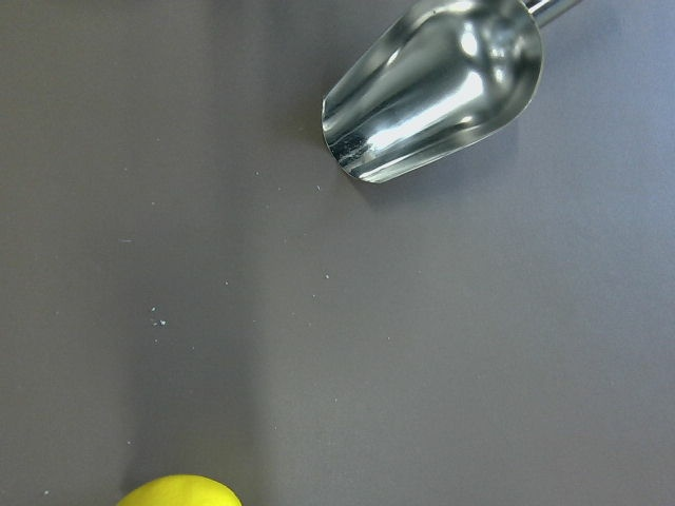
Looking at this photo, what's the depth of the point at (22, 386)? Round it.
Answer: Approximately 0.34 metres
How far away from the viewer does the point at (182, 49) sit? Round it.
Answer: Approximately 0.34 metres
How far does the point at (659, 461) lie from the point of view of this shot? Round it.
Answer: Approximately 0.35 metres
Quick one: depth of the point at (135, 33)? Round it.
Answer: Approximately 0.34 metres
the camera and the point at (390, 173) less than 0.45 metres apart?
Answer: Yes
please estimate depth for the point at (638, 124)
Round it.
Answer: Approximately 0.35 metres
